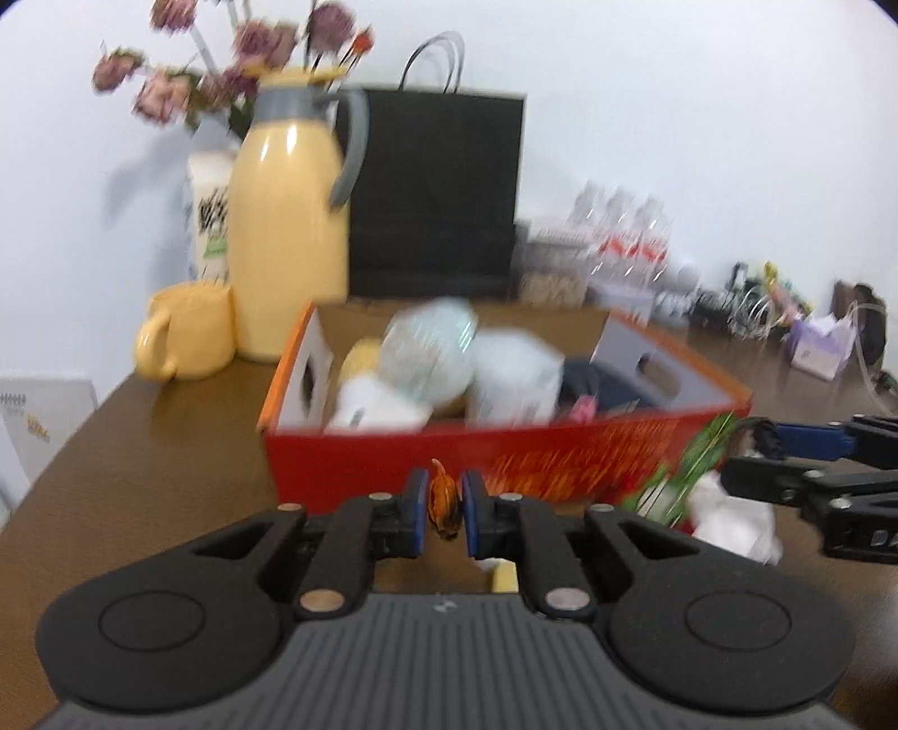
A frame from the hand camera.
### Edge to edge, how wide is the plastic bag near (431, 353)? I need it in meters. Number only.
0.057

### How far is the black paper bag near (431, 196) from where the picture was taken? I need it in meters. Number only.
0.528

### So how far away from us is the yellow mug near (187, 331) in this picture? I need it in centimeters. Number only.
36.2

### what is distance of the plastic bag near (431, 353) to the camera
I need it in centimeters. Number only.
25.3

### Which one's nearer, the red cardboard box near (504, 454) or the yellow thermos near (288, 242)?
red cardboard box

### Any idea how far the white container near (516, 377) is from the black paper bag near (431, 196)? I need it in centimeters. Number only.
37.3

